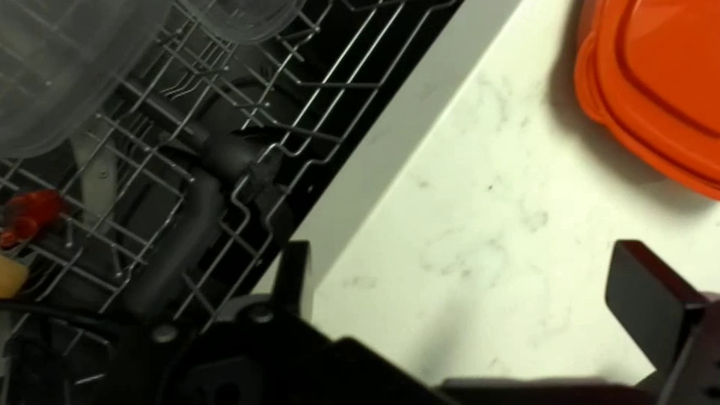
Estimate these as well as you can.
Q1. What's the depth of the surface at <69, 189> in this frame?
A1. Approx. 49.4 centimeters.

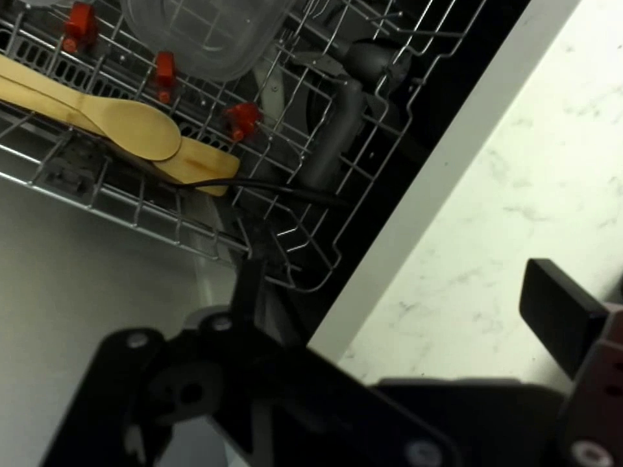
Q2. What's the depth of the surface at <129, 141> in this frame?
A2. Approx. 55.3 centimeters.

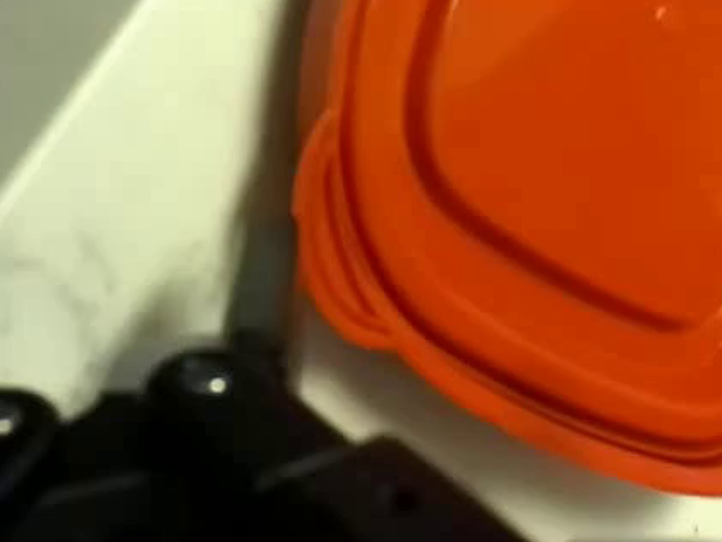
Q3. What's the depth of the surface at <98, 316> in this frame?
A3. Approx. 16.6 centimeters.

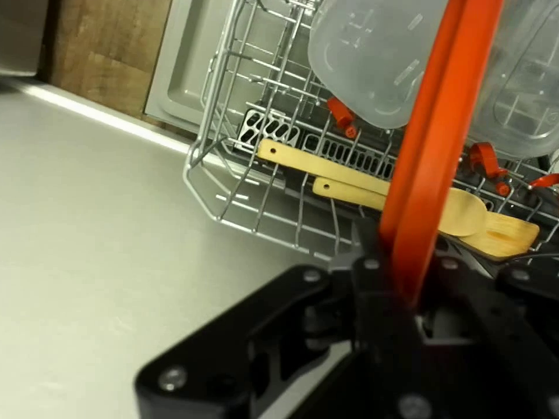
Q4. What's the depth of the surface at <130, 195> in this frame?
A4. Approx. 68.1 centimeters.

